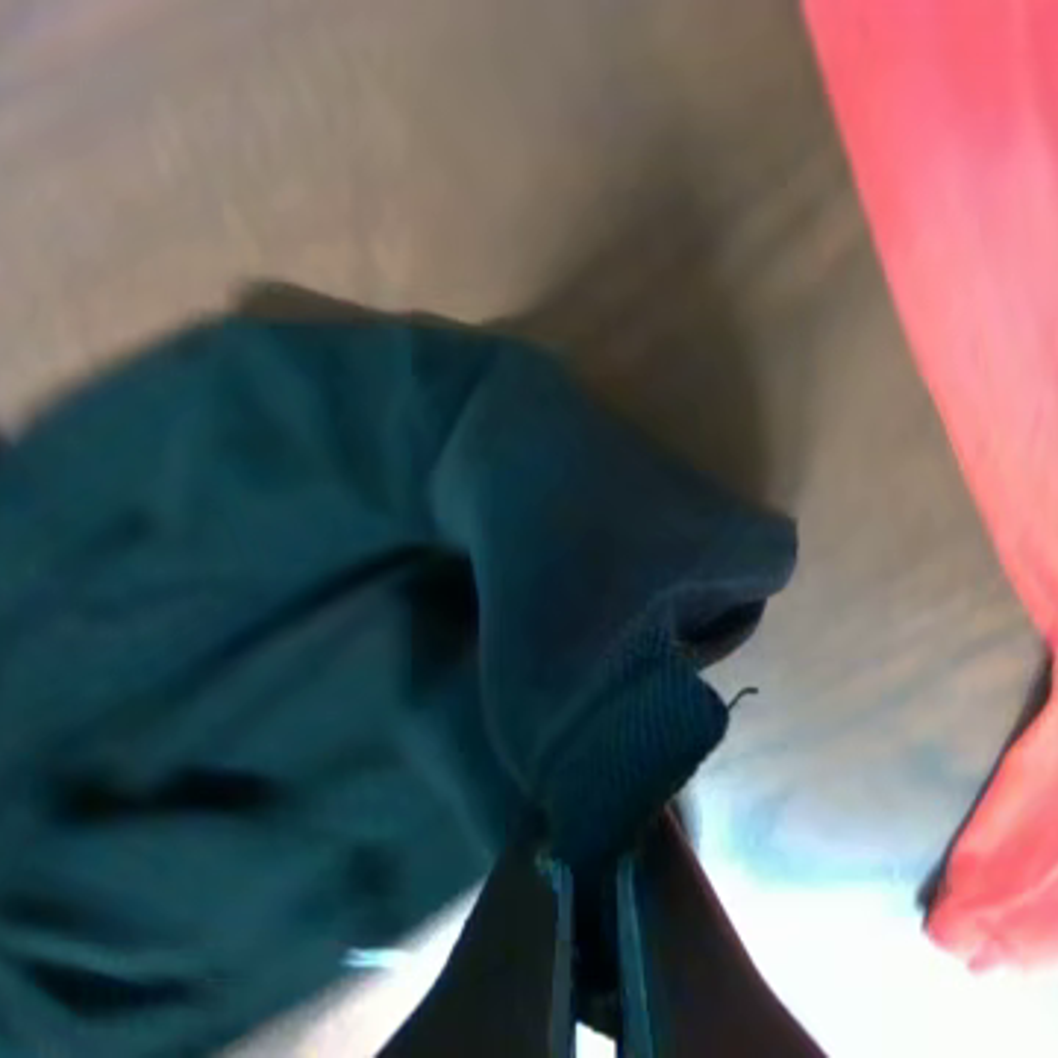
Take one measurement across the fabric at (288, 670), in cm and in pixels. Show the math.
Physical span ≈ 28.1 cm
Opposite edges: (162, 348), (393, 939)
Span in pixels = √((393 - 162)² + (939 - 348)²) = 635 px
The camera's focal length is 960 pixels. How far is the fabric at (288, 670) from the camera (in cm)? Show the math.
Depth = focal length · physical span / span in pixels = 960 · 28.1 / 635 = 42.5 cm
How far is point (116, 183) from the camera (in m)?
0.429
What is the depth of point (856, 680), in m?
0.373
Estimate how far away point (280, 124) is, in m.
0.414
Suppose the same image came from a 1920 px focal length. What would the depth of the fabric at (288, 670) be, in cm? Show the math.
Depth = focal length · physical span / span in pixels = 1920 · 28.1 / 635 = 85.0 cm
